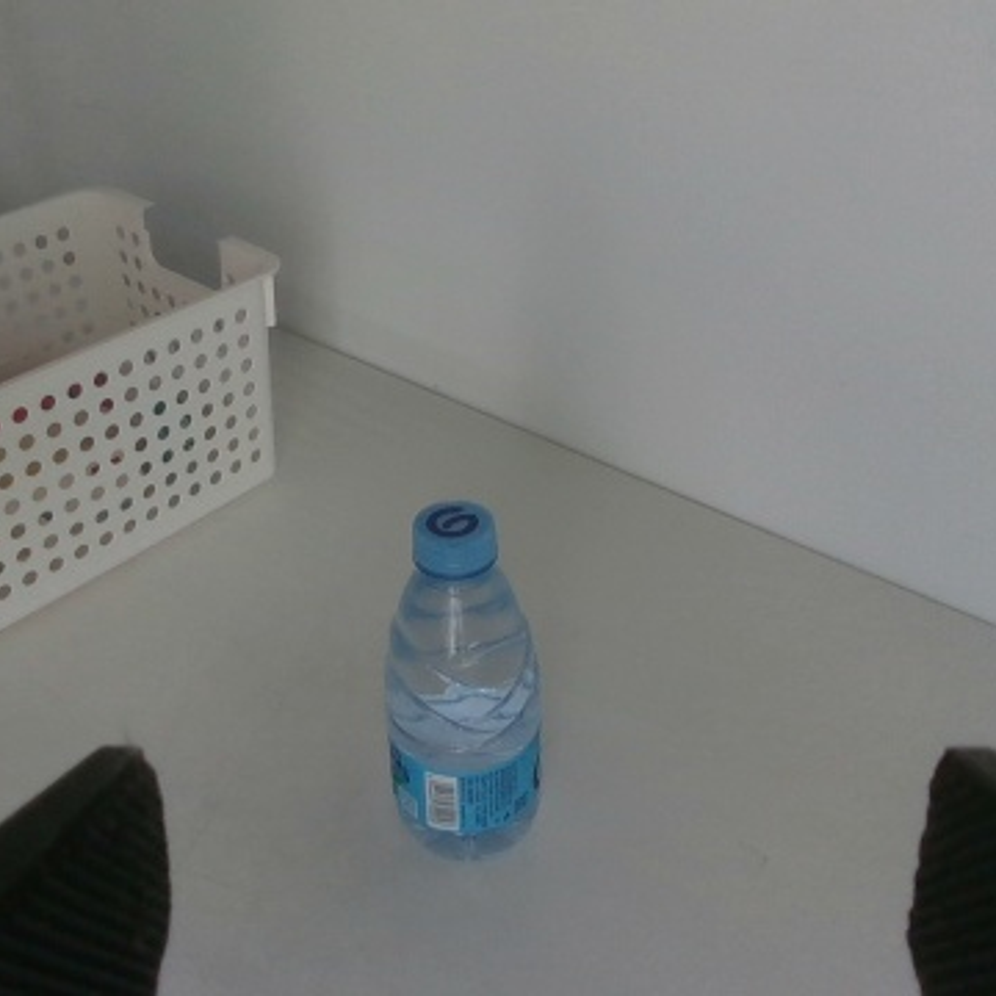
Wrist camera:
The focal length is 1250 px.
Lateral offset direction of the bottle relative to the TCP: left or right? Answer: left
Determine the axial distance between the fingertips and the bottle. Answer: 31.9 centimetres
